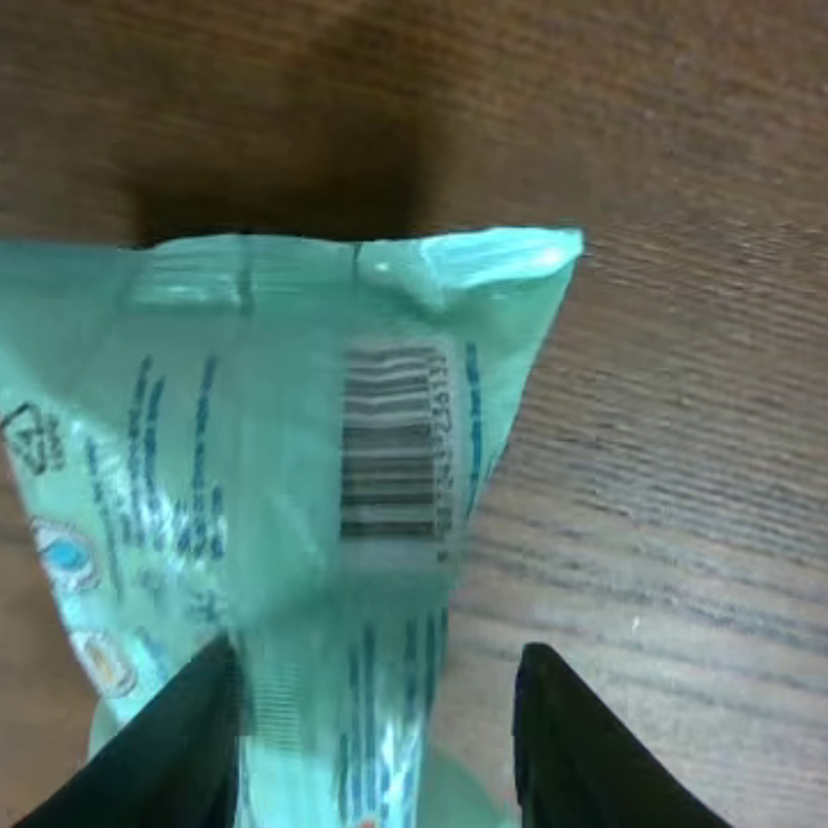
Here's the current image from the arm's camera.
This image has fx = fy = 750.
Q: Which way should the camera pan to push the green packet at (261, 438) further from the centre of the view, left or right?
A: Right
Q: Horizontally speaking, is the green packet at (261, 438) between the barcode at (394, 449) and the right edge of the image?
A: No
